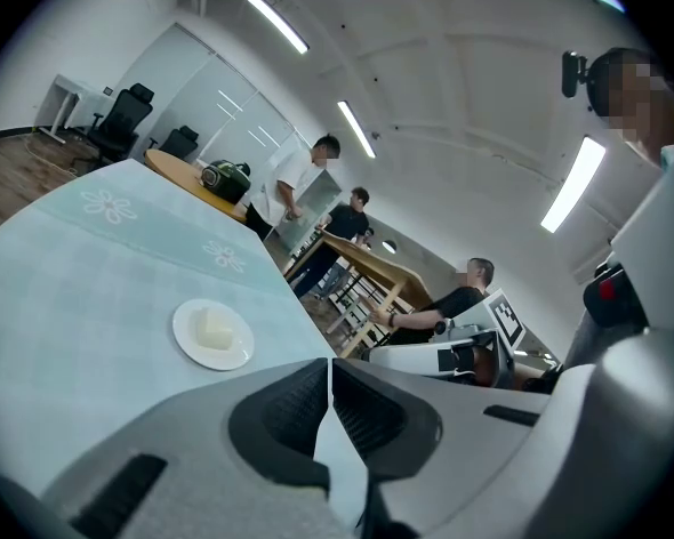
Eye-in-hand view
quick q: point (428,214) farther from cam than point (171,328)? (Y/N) Y
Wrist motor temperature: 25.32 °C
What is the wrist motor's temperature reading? The wrist motor temperature reads 25.32 °C.
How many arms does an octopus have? Eight arms
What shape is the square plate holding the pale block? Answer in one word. Round
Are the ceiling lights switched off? No, they're on.
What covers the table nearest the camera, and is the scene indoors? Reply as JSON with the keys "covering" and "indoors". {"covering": "tablecloth", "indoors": true}
